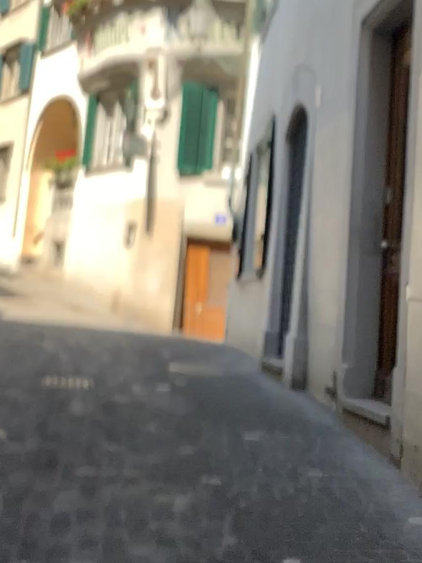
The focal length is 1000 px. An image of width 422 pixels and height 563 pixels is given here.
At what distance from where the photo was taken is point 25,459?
497 cm

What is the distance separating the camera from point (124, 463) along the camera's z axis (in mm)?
5022

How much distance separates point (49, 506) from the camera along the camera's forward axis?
4334mm

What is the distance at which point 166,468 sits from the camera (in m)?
4.98
